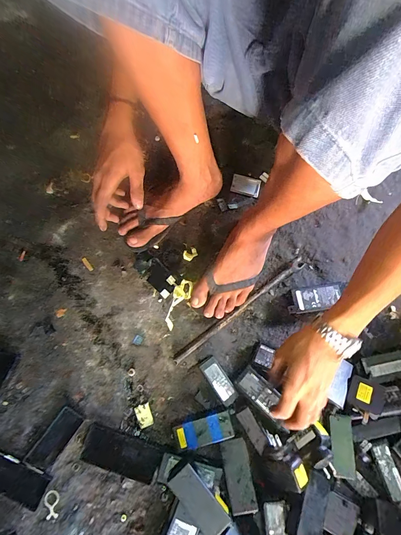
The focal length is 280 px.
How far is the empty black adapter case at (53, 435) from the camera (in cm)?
50.0
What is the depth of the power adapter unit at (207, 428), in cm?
50.0
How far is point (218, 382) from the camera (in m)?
0.510
